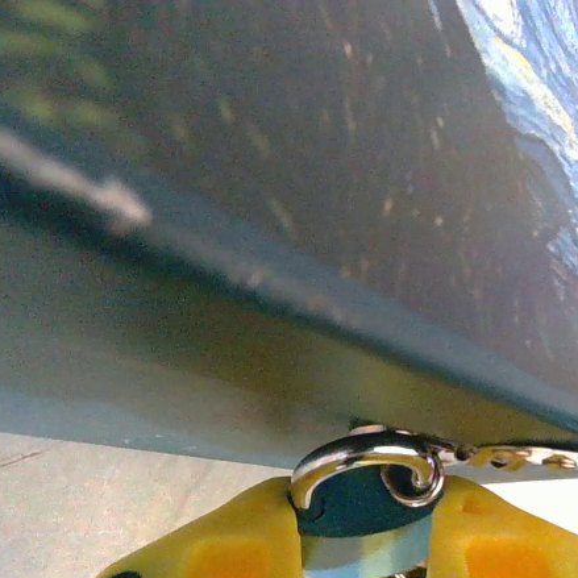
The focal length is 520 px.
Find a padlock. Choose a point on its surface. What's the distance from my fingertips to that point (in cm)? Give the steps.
Where the fingertips would meet: at (365, 513), depth ≈ 9.3 cm
Padlock: at (366, 490), depth ≈ 8.0 cm
Forward = object depth - fingertip depth = 8.0 - 9.3 = -1.3 cm
Right of the fingertips ≈ 0.0 cm
Down from the fingertips ≈ -0.8 cm
Total distance = √(forward² + right² + down²) = √((-1.3)² + 0.0² + (-0.8)²) = 1.5 cm
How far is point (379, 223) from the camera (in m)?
0.049
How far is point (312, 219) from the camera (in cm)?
4.1
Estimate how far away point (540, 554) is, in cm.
6.7
